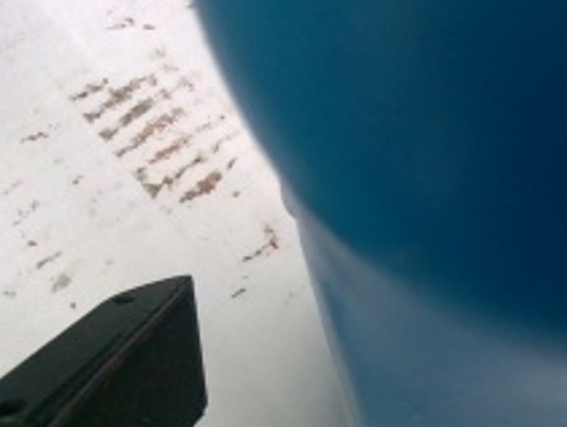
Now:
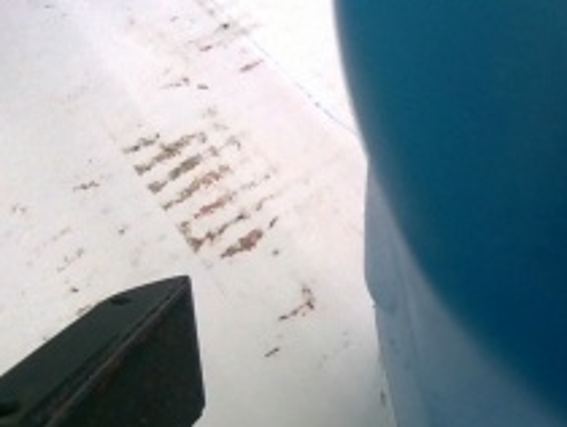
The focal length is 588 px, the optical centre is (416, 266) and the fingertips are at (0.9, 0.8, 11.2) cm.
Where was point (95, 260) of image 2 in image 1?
[51, 212]
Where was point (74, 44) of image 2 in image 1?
out of view
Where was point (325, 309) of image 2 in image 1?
[289, 247]
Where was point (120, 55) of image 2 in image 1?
out of view
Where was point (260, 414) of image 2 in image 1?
[228, 353]
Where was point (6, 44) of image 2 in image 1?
out of view
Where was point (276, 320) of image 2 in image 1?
[241, 261]
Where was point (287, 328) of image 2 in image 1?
[252, 268]
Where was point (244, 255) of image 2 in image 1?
[203, 198]
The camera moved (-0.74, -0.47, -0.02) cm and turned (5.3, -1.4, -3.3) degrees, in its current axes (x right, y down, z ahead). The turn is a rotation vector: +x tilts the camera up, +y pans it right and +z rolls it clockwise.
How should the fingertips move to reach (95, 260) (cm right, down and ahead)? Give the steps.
Same point in image 1: (51, 212)
Lens distortion: small, but the point shifts too little to triangulate reliably
Depth by eye ≈ 20.3 cm
Right of the camera = (x − centre x) × depth ÷ focal length = (95 − 416) × 20.3 ÷ 588 = -11.1 cm
Down from the camera = (y − centre y) × depth ÷ focal length = (260 − 266) × 20.3 ÷ 588 = -0.2 cm
Offset = (right, down, depth) − fingertips = (-11.1, -0.2, 20.3) − (0.9, 0.8, 11.2) = (-12.0, -1.0, 9.1) cm
Would the fingertips close on that exact spot? no
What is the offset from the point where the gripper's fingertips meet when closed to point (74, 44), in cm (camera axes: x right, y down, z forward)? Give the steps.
Same point in image 1: out of view, so can't triangulate
Depth by eye ≈ 26.2 cm
Right of the camera ≈ -15.4 cm
Down from the camera ≈ -10.0 cm
Offset = (right, down, depth) − fingertips = (-15.4, -10.0, 26.2) − (0.9, 0.8, 11.2) = (-16.3, -10.8, 15.0) cm
Would the fingertips close on that exact spot? no
